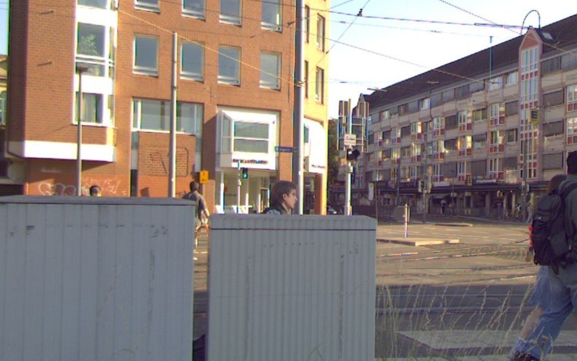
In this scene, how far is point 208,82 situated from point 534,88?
3922 cm

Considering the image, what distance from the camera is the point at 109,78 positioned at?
33.8 meters

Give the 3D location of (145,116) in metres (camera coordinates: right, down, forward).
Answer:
(-7.36, -3.22, 35.11)

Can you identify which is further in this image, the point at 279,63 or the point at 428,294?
the point at 279,63

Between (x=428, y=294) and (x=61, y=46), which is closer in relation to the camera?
(x=428, y=294)

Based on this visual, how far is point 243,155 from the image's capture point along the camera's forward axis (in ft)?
118

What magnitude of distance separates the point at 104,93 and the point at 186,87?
13.7ft

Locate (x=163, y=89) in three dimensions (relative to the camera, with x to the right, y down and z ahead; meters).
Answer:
(-6.43, -4.60, 35.13)

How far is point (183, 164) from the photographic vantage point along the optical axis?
35140 millimetres

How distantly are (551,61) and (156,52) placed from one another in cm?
4120

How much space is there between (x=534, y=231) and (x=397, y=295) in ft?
15.6

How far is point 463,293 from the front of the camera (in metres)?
9.56

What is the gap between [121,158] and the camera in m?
34.4

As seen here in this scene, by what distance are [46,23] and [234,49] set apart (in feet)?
30.7

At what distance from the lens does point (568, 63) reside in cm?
5732

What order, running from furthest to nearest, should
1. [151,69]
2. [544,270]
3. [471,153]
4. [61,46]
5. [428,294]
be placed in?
[471,153] > [151,69] > [61,46] > [428,294] > [544,270]

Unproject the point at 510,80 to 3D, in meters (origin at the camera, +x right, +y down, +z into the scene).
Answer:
(24.09, -10.54, 66.32)

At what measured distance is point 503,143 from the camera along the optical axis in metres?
67.8

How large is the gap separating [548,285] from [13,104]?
32076 mm

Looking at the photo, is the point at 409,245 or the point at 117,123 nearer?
the point at 409,245

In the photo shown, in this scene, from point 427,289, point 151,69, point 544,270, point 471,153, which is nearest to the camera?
point 544,270

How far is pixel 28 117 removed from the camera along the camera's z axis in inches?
1263

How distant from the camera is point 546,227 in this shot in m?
4.60
